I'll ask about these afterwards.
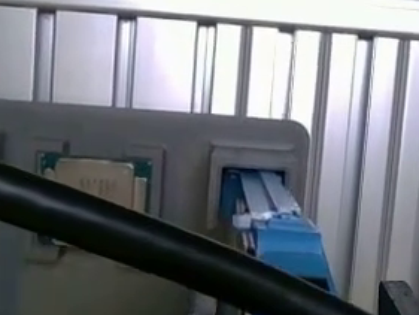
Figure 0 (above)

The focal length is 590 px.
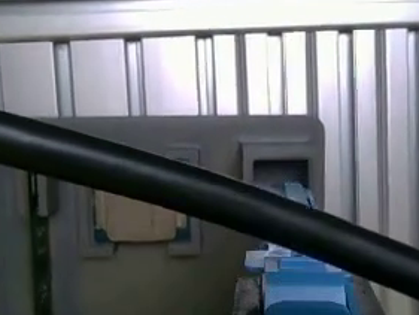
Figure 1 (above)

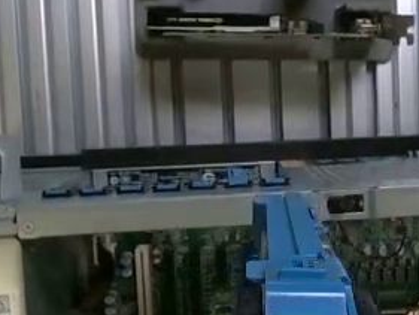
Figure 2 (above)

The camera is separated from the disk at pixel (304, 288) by 12.2 cm.
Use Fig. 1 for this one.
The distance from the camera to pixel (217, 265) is 33.3 cm.
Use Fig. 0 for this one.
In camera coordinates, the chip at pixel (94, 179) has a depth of 27.8 cm.
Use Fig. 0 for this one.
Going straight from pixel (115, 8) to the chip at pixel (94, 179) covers 8.5 cm.
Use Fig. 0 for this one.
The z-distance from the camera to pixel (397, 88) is 29.1 cm.
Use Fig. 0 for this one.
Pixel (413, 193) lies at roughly 29.7 cm from the camera.
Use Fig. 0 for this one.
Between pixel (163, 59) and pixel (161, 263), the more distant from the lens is pixel (163, 59).
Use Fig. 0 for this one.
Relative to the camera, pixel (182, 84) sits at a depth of 29.3 cm.
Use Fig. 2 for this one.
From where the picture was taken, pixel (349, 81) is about 47.1 cm away.
